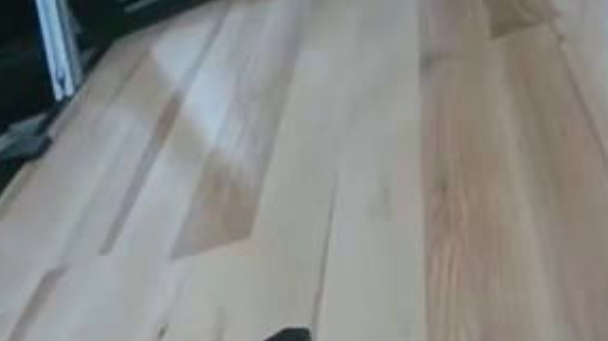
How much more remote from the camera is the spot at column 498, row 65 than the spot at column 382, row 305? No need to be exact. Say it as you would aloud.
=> One hundred three millimetres.
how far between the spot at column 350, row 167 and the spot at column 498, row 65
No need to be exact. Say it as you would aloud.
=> Ninety-six millimetres.
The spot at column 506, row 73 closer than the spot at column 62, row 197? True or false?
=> True.
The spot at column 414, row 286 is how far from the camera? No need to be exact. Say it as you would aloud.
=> Two hundred fifty-five millimetres.
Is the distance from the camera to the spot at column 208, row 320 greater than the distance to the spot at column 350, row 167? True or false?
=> False.
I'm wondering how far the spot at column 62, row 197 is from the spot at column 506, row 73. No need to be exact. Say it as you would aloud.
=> Two hundred ninety-seven millimetres.
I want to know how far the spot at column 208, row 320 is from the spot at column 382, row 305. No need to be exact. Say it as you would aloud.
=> Eighty-two millimetres.
